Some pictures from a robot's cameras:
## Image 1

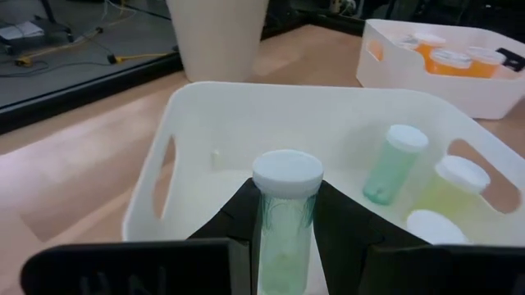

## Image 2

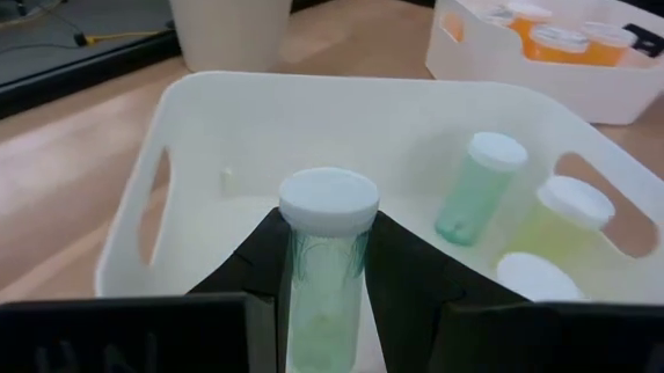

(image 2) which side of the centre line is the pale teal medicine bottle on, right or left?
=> Right
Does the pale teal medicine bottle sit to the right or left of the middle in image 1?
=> Right
